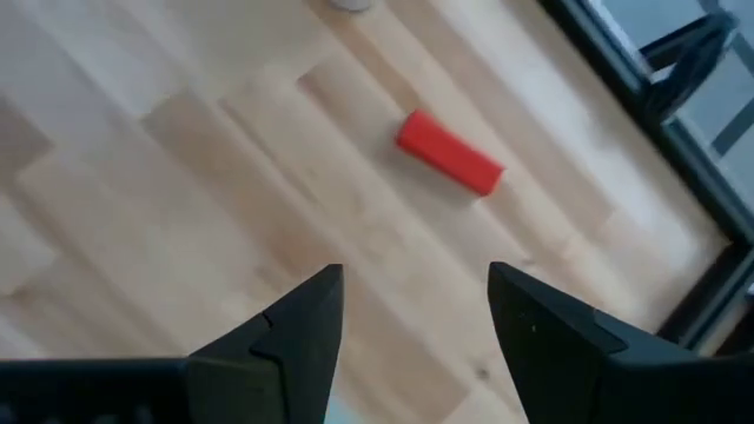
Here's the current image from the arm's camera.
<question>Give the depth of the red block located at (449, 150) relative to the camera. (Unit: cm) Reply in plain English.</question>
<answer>Measured from the camera, the red block located at (449, 150) is 27.0 centimetres away.</answer>
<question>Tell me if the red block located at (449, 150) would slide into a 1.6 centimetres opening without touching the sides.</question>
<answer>No.</answer>
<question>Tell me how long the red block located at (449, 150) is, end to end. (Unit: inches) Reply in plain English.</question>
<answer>Along its longest axis, the red block located at (449, 150) measures 3.1 inches.</answer>
